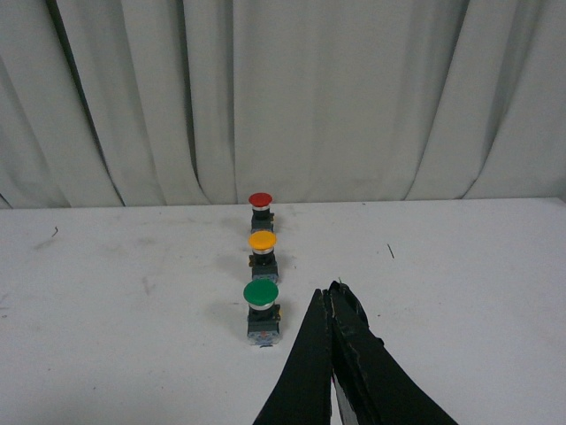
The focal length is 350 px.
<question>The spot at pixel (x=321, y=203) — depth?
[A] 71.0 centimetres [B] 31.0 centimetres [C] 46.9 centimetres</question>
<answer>[A]</answer>
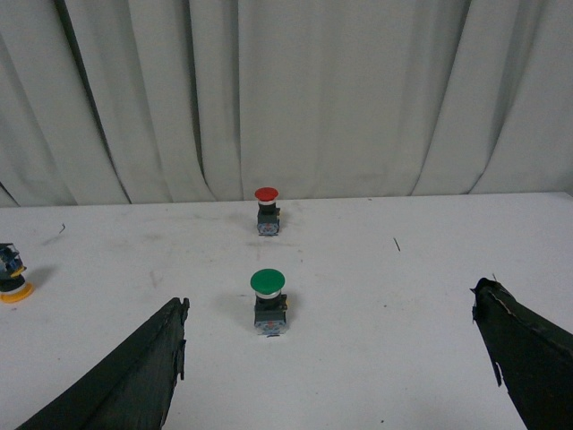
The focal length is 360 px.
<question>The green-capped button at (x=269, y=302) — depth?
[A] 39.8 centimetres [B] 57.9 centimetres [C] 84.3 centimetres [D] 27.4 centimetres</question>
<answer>[A]</answer>
